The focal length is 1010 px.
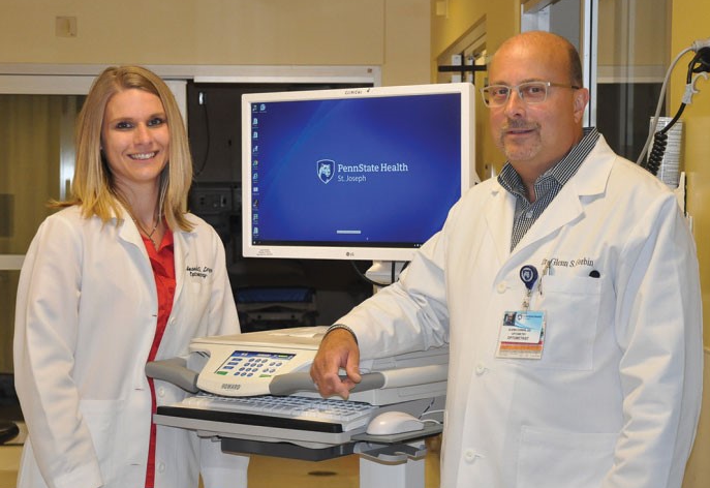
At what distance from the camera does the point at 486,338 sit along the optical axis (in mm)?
1830

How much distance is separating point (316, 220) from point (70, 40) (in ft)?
13.3

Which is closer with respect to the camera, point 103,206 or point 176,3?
point 103,206

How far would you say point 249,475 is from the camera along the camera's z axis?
5333 mm

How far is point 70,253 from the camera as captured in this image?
81.4 inches

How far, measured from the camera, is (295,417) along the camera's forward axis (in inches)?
75.2

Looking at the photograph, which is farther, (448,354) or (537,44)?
(448,354)

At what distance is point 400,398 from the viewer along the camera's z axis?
2027 millimetres

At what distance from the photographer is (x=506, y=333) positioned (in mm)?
1793

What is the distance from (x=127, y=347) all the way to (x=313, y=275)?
4245mm

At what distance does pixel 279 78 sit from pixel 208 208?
3.07ft

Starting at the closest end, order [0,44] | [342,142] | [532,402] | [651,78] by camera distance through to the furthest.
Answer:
[532,402] → [342,142] → [651,78] → [0,44]

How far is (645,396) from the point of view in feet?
5.34

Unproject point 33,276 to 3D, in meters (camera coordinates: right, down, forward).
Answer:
(-0.66, 0.07, 2.04)

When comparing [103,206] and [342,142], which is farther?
[342,142]

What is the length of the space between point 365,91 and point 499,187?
679 millimetres

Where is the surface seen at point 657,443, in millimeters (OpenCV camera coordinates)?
(487, 320, 1620)

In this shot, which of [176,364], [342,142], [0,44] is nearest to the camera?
[176,364]

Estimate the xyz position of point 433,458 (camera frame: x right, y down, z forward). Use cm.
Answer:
(43, 119, 556)

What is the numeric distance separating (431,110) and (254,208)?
564mm

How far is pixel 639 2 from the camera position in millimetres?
3247

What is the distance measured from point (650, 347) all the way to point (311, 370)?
0.64 m

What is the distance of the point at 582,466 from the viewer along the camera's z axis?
68.0 inches
